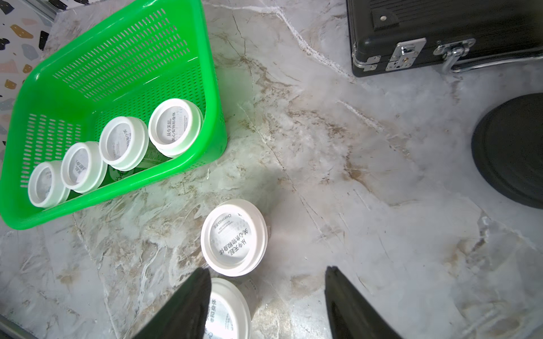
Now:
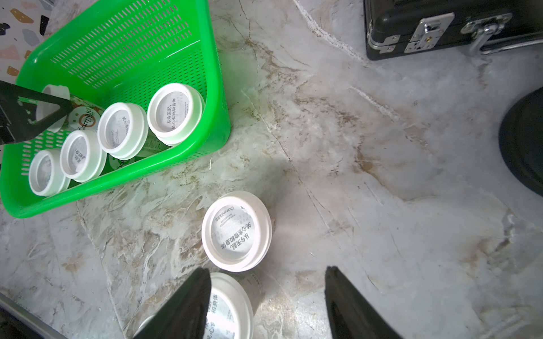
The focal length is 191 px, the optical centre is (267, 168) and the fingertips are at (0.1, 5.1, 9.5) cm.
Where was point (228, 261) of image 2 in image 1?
[226, 266]
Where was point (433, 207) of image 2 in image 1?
[416, 211]
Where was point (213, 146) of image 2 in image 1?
[211, 156]
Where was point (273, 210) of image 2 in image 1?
[269, 217]
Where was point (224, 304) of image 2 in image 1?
[223, 308]
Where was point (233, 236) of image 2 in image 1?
[231, 242]
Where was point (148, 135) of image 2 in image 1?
[148, 146]
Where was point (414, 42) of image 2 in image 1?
[393, 62]
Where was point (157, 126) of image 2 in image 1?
[157, 139]
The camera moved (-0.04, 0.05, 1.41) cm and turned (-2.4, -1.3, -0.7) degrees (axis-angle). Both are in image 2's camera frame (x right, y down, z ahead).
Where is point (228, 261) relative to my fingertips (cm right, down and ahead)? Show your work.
In image 1: (226, 266)
Lens distortion: small
With the camera's turn undone = (226, 266) rotated by (2.4, 1.3, 0.7) degrees = (230, 255)
Shift in y = 255 − 261 = -6 px, too small to triangulate
Estimated depth ≈ 18.0 cm
Right of the camera ≈ -3.7 cm
Down from the camera ≈ 8.2 cm
From the fingertips = (right, down, depth) − fingertips = (-3.7, 8.2, 18.0) − (0.1, 5.1, 9.5) = (-3.8, 3.1, 8.5) cm
Between the fingers? no
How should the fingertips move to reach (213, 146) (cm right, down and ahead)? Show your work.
In image 1: (211, 156)
Lens distortion: small
With the camera's turn undone = (211, 156) rotated by (2.4, 1.3, 0.7) degrees = (216, 147)
Shift in x = 216 − 213 = 3 px, too small to triangulate
Estimated depth ≈ 25.4 cm
Right of the camera ≈ -7.2 cm
Down from the camera ≈ -2.7 cm
From the fingertips = (right, down, depth) − fingertips = (-7.2, -2.7, 25.4) − (0.1, 5.1, 9.5) = (-7.3, -7.8, 15.9) cm
Between the fingers? no
